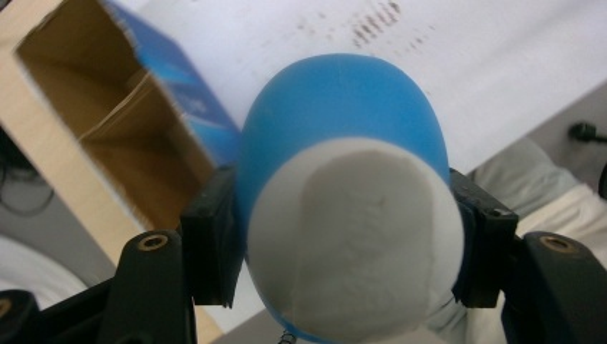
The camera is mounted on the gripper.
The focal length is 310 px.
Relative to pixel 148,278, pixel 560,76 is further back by 33.8 cm.
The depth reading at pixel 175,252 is 6.8 cm.
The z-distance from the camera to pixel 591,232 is 48.0 cm.
